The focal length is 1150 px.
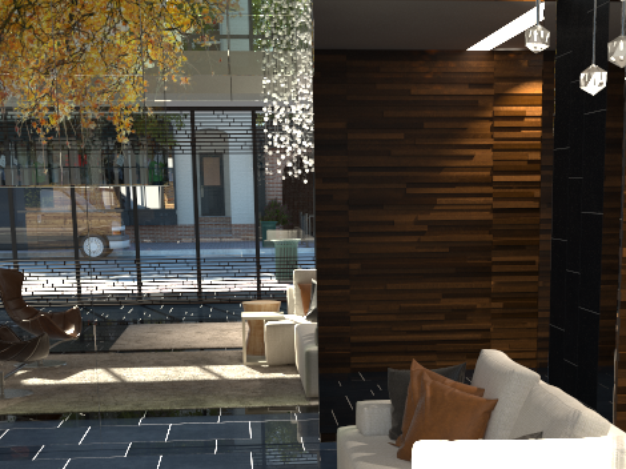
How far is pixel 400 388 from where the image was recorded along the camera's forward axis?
217 inches

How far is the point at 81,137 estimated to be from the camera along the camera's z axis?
637 cm

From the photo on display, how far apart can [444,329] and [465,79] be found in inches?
86.2

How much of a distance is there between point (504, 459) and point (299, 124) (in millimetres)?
4274

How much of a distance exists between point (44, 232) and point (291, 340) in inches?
65.1

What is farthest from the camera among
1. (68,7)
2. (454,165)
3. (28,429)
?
(454,165)

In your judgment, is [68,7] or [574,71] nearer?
[68,7]

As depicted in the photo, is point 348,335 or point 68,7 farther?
point 348,335

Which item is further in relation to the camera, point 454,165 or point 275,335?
point 454,165

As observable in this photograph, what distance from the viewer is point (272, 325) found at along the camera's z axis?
7.39 m

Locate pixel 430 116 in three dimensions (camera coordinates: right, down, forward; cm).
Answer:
(104, -101, 1034)

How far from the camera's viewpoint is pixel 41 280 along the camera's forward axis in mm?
7287

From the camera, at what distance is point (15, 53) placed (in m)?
6.33

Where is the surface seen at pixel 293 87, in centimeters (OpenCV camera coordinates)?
(-11, -88, 734)

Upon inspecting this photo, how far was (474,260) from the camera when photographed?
34.2 ft

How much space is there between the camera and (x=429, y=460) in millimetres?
3337

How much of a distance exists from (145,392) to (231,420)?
57 cm

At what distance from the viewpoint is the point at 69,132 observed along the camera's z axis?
6.36 meters

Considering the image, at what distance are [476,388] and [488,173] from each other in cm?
548

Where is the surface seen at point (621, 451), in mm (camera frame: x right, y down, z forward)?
(928, 644, 3362)

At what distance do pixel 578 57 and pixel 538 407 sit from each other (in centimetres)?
319

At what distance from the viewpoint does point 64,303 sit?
287 inches

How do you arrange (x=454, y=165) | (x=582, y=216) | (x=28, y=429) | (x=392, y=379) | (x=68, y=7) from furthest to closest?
(x=454, y=165)
(x=28, y=429)
(x=582, y=216)
(x=68, y=7)
(x=392, y=379)
